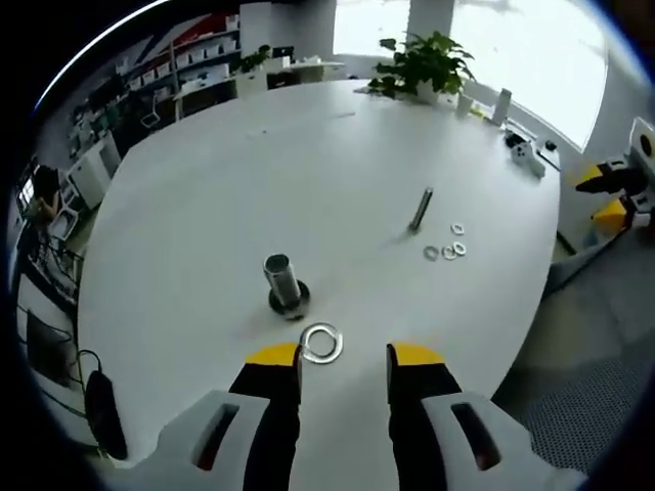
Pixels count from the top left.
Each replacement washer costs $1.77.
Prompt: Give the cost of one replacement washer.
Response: $1.77

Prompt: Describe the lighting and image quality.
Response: Bright windows, slightly soft, fisheye distortion

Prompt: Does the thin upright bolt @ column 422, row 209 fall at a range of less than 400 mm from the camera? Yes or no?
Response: yes

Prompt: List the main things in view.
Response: Bolts, washers, white table, plant, gripper fingers

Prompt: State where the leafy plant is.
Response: The leafy plant is at the far end of the white table, near the windows.

